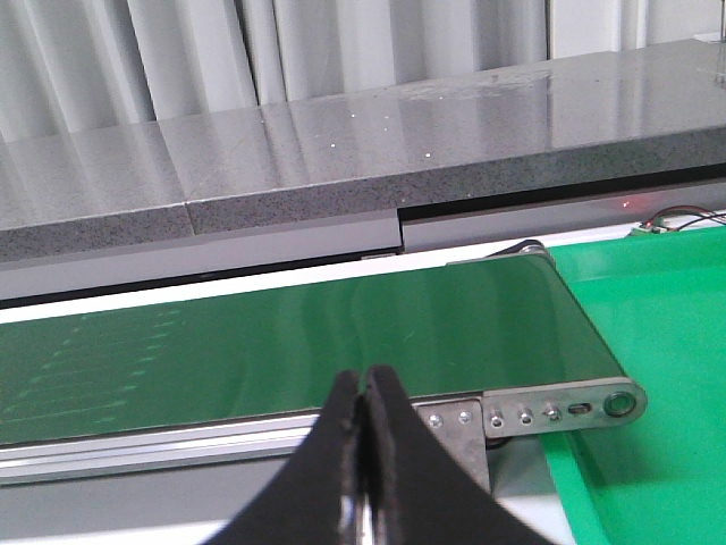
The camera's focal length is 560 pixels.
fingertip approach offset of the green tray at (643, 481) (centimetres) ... 15
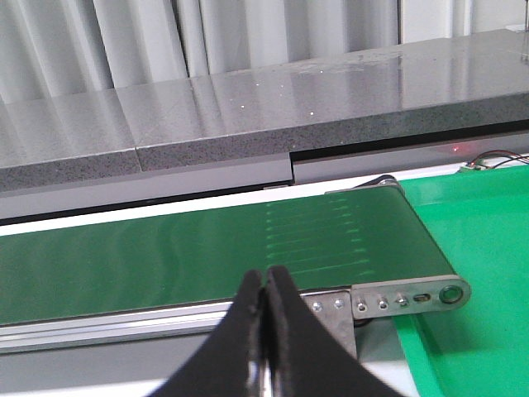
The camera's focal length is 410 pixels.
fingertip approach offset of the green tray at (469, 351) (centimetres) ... 15
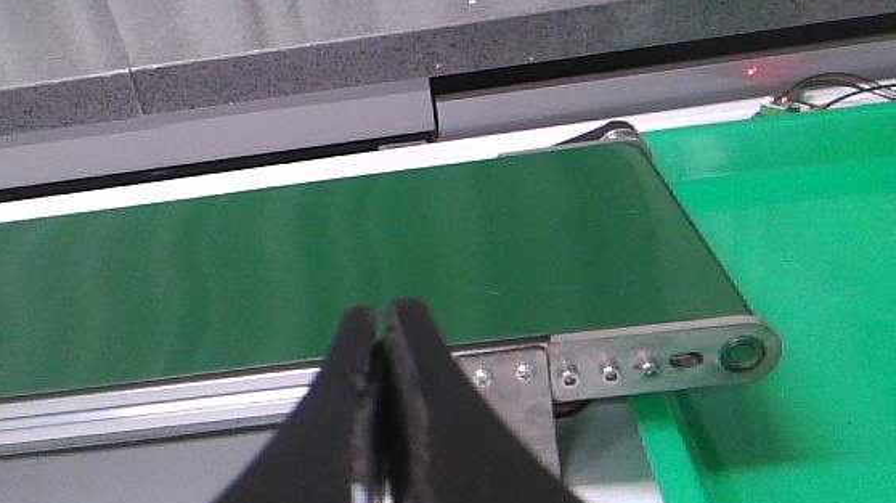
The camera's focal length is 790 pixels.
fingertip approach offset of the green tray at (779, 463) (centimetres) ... 15
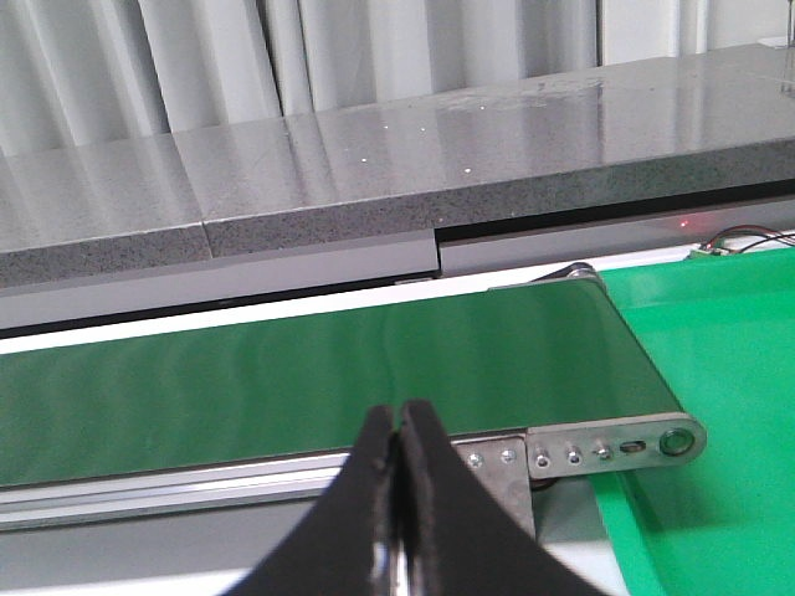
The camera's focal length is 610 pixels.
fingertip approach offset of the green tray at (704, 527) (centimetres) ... 15
